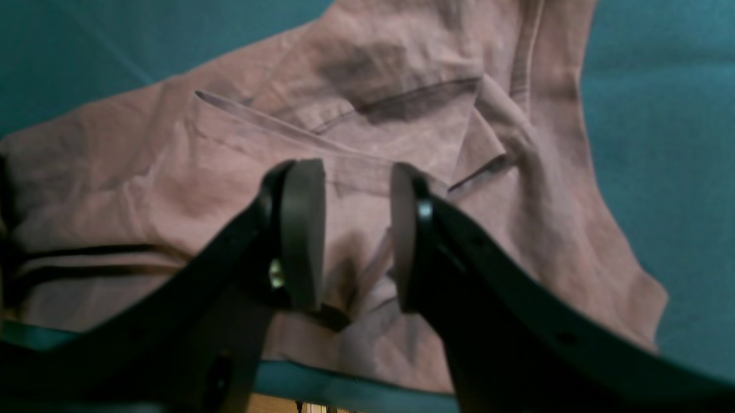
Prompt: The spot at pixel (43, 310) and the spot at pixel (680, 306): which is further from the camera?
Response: the spot at pixel (43, 310)

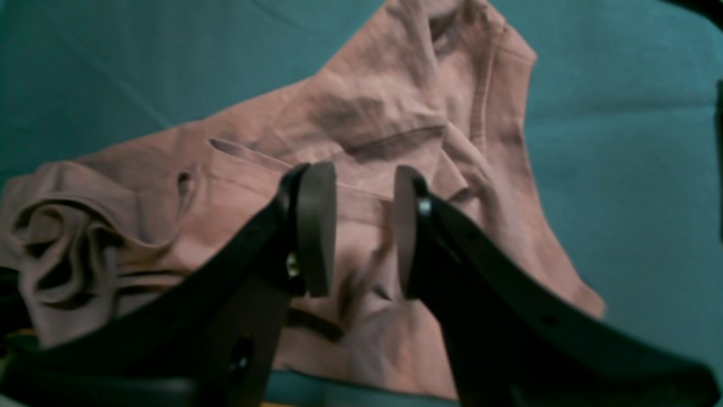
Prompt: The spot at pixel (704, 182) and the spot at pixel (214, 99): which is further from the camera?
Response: the spot at pixel (214, 99)

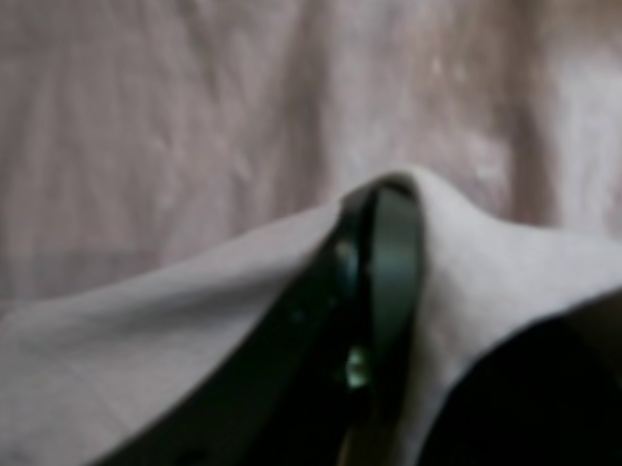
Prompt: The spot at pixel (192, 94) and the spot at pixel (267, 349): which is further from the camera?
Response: the spot at pixel (192, 94)

